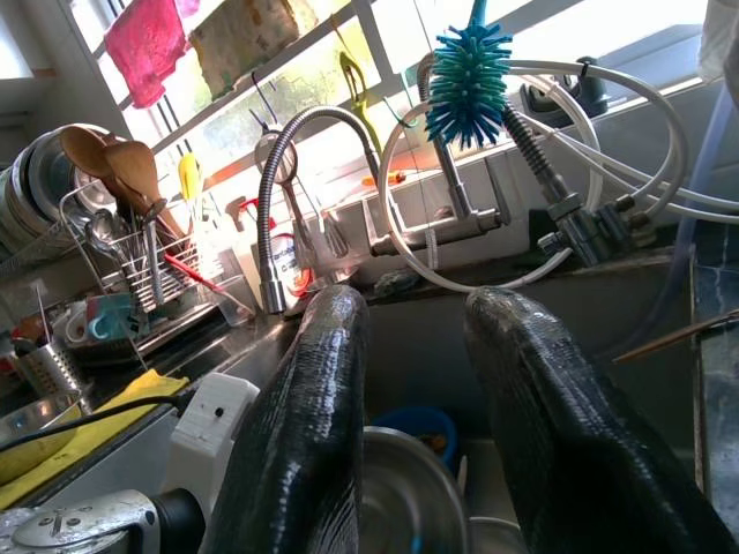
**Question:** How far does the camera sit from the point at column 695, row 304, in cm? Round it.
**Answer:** ~31 centimetres

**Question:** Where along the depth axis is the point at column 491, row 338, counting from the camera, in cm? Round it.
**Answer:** ~8 centimetres

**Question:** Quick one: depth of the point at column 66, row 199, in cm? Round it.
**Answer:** ~75 centimetres

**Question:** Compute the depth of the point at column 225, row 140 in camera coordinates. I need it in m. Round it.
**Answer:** ~0.81 metres

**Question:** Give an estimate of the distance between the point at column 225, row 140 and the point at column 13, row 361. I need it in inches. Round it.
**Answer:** ~21 inches

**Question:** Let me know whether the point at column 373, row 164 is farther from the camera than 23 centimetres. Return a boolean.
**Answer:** true

